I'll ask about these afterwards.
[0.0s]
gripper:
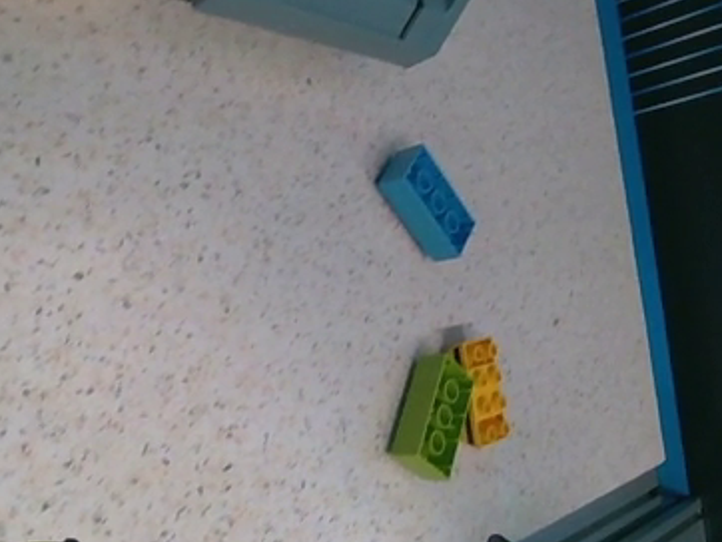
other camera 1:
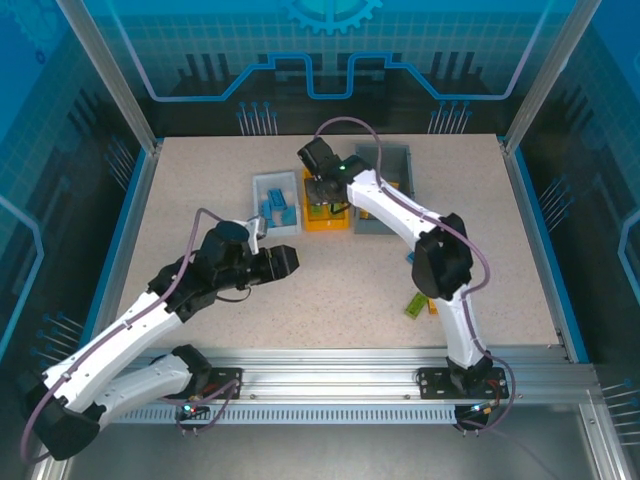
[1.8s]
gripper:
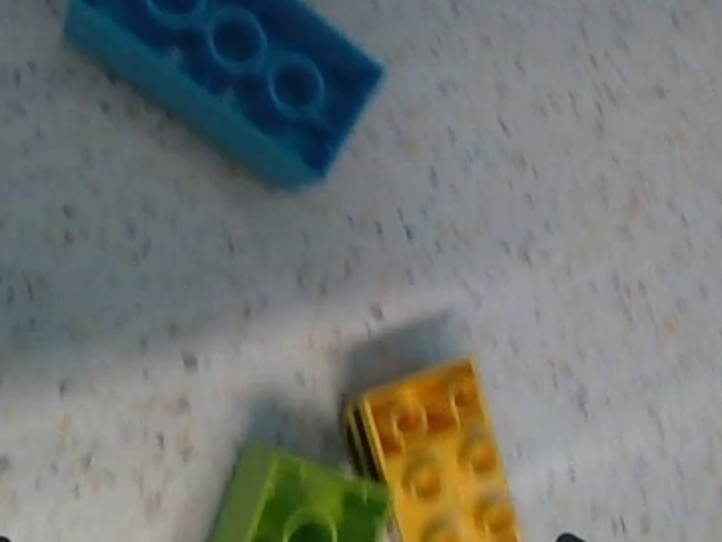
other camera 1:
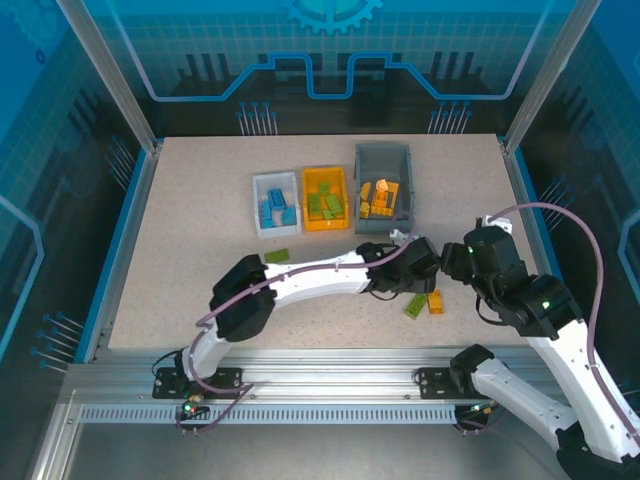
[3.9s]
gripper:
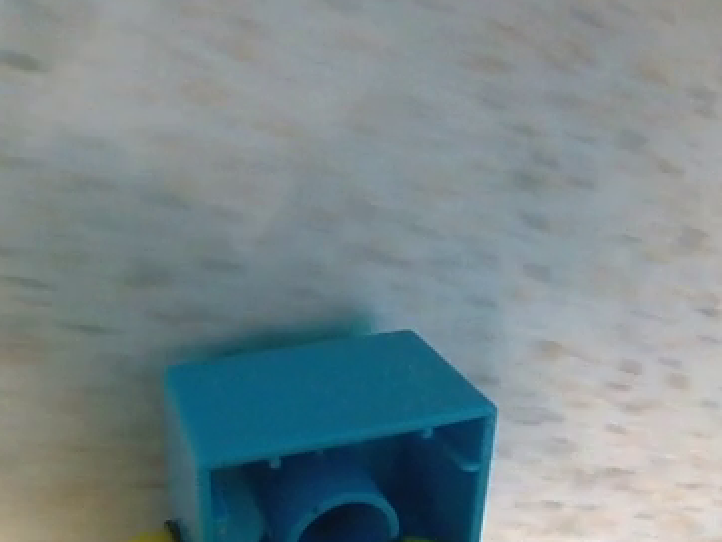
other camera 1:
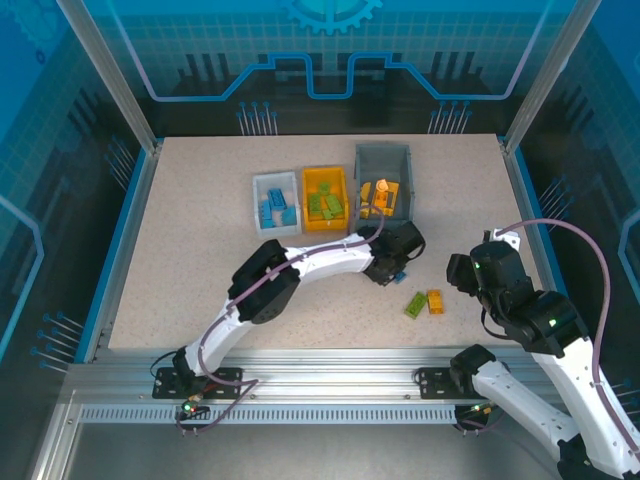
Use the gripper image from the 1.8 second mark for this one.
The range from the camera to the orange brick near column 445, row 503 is 0.185 metres.
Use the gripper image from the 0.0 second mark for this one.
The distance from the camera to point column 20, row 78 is 0.299 metres.
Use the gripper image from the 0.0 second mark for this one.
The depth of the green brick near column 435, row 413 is 0.433 metres.
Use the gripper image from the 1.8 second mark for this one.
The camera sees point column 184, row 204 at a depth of 0.180 metres.
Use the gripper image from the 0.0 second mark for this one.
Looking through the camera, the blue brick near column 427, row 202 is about 0.457 metres away.
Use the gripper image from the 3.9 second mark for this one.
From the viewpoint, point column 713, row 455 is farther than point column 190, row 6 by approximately 0.071 metres.
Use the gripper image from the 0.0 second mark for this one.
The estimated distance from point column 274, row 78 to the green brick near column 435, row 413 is 0.201 metres.
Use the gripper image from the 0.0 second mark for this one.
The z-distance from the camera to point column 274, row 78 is 0.406 metres.
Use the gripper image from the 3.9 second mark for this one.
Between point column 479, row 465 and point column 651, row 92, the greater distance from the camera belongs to point column 651, row 92.
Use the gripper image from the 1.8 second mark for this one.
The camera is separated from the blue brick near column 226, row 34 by 0.167 metres.
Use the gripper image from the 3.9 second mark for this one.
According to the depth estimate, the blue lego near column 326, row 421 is 0.077 metres from the camera.
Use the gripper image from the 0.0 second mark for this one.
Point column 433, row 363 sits 0.446 metres from the camera.
